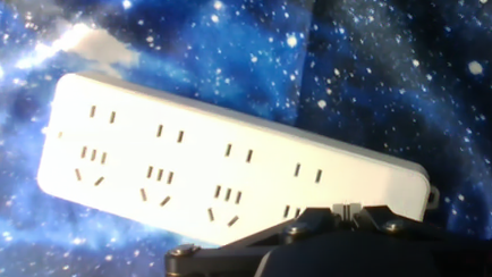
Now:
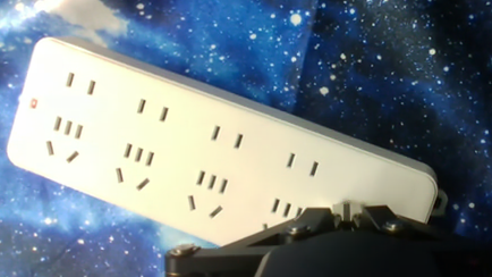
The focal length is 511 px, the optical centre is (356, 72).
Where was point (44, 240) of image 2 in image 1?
[75, 259]
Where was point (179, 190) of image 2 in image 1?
[199, 203]
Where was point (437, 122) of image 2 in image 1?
[425, 125]
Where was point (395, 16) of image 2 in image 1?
[380, 33]
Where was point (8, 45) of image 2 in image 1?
[31, 83]
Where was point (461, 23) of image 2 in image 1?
[440, 35]
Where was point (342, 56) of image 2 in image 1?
[336, 71]
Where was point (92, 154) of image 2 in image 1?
[117, 178]
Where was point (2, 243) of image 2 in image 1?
[35, 265]
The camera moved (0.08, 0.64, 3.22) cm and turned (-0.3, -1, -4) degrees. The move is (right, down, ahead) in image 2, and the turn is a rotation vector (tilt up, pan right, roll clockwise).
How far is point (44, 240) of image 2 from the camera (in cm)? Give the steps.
In image 1: (75, 259)
Lens distortion: small
Without the rotation = (75, 259) rotated by (0.3, 1, 4) degrees = (75, 235)
Shift in x = 75 - 44 = 31 px
Pixels from centre = 75 - 356 = -281 px
Depth = (focal length * move right - pixels from centre * move ahead) / shift = (511 * 0.08 - (-281) * 3.22) / 31 = (40.88 - (-904.82)) / 31 = 945.7 / 31 = 30.5 cm
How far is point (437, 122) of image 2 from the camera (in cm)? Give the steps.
In image 1: (425, 125)
Lens distortion: small
Without the rotation = (425, 125) rotated by (0.3, 1, 4) degrees = (430, 127)
Shift in x = 430 - 437 = -7 px, too small to triangulate
Depth by eye: about 28.0 cm
